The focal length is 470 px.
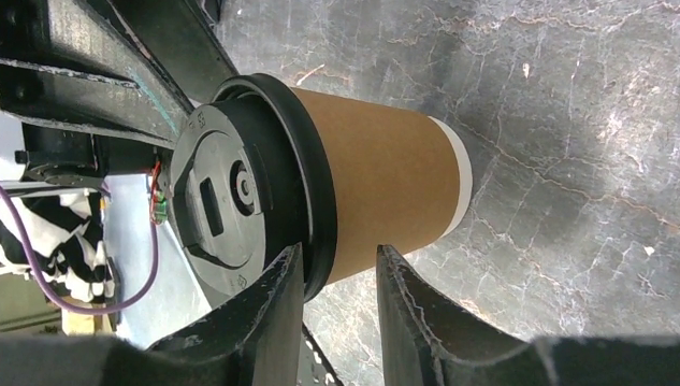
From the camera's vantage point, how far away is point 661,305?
15.0 centimetres

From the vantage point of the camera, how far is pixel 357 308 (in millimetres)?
285

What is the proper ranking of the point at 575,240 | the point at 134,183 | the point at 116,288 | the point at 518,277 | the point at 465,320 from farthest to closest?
1. the point at 116,288
2. the point at 134,183
3. the point at 518,277
4. the point at 575,240
5. the point at 465,320

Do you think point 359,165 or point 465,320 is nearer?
point 465,320

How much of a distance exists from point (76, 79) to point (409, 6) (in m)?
0.154

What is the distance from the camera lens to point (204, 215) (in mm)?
179

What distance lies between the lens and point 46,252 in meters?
0.890

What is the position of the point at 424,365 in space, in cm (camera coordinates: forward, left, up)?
(6.0, -1.1, -2.2)

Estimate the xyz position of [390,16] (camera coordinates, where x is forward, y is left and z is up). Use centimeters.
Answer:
(24.1, -2.6, 9.1)

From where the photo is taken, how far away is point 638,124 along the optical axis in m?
0.152

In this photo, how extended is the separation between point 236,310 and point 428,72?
16.8cm

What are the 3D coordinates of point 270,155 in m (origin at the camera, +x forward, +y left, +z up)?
(0.148, 0.022, 0.012)

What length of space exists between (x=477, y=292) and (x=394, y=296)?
4.94 inches

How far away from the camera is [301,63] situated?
1.024 ft

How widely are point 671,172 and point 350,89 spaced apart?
0.170 metres

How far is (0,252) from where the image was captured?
0.936 m

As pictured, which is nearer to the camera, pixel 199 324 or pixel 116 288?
pixel 199 324

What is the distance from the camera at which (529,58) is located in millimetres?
181

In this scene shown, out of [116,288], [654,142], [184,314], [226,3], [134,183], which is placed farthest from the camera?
[116,288]

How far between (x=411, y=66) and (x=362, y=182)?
0.101 metres

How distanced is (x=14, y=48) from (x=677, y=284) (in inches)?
9.83

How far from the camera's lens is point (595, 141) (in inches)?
6.43

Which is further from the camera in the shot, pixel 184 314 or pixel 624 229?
pixel 184 314
